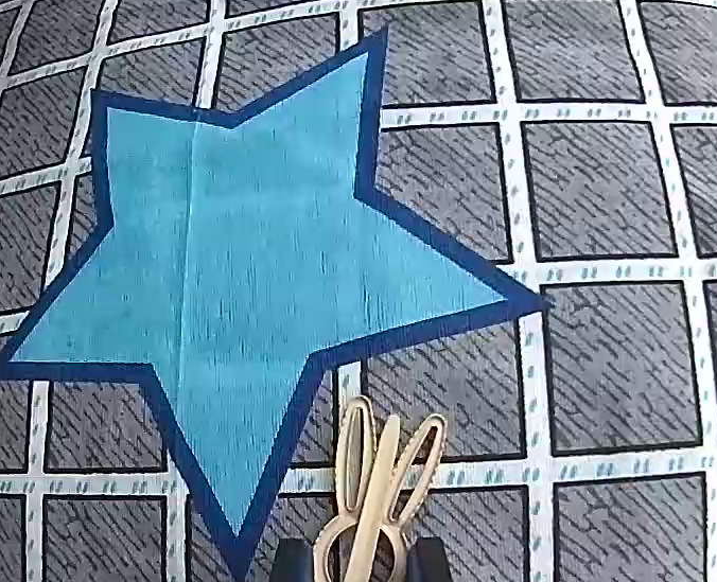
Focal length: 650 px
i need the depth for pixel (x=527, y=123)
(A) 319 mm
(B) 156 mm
(B)
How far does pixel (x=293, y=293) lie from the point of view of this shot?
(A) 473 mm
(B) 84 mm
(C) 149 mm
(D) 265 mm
(C)
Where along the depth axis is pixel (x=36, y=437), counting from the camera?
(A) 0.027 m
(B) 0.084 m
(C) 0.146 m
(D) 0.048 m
(C)
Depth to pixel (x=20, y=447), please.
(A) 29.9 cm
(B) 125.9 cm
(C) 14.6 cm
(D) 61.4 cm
(C)
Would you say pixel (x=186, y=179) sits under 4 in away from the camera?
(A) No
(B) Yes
(A)
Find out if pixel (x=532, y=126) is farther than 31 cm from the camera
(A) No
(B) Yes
(A)
